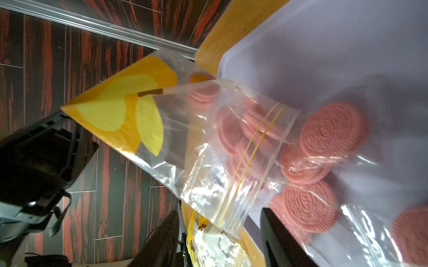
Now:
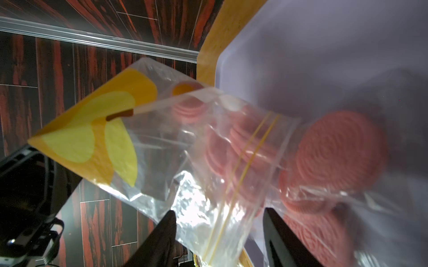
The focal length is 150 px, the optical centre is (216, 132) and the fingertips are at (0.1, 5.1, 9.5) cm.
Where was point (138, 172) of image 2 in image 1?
[163, 142]
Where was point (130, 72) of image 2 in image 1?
[152, 59]
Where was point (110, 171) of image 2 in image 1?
[136, 141]
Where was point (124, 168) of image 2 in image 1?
[150, 139]
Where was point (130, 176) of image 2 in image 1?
[155, 147]
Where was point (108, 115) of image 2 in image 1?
[138, 92]
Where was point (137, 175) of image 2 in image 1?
[162, 145]
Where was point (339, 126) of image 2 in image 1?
[335, 113]
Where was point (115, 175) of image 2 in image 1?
[141, 144]
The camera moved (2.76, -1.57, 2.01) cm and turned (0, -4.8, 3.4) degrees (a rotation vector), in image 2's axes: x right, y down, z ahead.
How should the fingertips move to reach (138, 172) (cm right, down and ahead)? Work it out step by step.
Match in image 1: (163, 142)
Lens distortion: small
Without the rotation = (163, 142) rotated by (0, 4.8, -3.4) degrees = (177, 144)
Shift in x = 177 - 138 = 39 px
Pixels from centre = 177 - 216 = -39 px
Depth = (focal length * move right - pixels from centre * move ahead) / shift = (150 * 2.76 - (-39) * 2.01) / 39 = (414 - (-78.39)) / 39 = 492.39 / 39 = 12.6 cm
Right of the camera ~ -6.6 cm
Down from the camera ~ 3.1 cm
From the fingertips = (right, down, depth) - fingertips = (-6.6, 3.1, 12.6) - (0.1, 5.1, 9.5) = (-6.7, -2.0, 3.1) cm
Would closing now pinch that exact spot? no
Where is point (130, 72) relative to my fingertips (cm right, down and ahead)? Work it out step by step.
Match in image 1: (152, 59)
Lens distortion: small
Without the rotation = (152, 59) rotated by (0, 4.8, -3.4) degrees = (162, 65)
Shift in x = 162 - 130 = 32 px
Pixels from centre = 162 - 216 = -54 px
Depth = (focal length * move right - pixels from centre * move ahead) / shift = (150 * 2.76 - (-54) * 2.01) / 32 = (414 - (-108.54)) / 32 = 522.54 / 32 = 16.3 cm
Right of the camera ~ -9.4 cm
Down from the camera ~ -6.1 cm
From the fingertips = (right, down, depth) - fingertips = (-9.4, -6.1, 16.3) - (0.1, 5.1, 9.5) = (-9.5, -11.2, 6.8) cm
Would closing now pinch that exact spot? no
